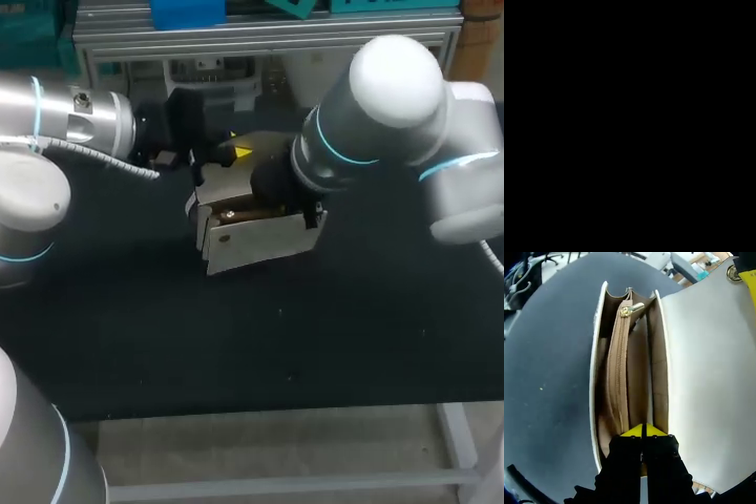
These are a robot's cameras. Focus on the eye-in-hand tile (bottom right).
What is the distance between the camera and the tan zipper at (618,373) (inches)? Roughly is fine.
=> Depth: 3 inches.
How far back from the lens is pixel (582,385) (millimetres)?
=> The depth is 178 millimetres.
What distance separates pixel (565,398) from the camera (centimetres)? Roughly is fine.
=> Roughly 16 centimetres from the viewpoint.
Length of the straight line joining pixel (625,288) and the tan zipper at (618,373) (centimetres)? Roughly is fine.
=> Best guess: 29 centimetres.
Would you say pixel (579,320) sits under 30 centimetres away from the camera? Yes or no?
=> yes
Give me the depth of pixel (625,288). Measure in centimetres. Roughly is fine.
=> It's roughly 24 centimetres from the lens.
